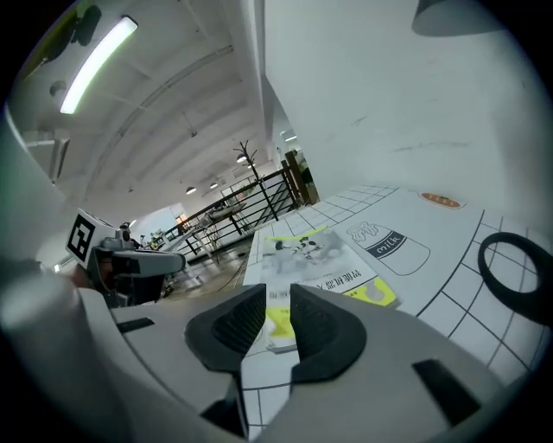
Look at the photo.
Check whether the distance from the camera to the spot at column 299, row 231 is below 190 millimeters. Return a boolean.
False
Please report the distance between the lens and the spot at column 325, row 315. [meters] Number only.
0.064
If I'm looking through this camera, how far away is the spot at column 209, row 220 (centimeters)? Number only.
192.6
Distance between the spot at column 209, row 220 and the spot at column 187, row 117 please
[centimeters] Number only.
323.9
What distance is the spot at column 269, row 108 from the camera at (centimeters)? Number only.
198.9
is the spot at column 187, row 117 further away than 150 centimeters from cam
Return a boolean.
True
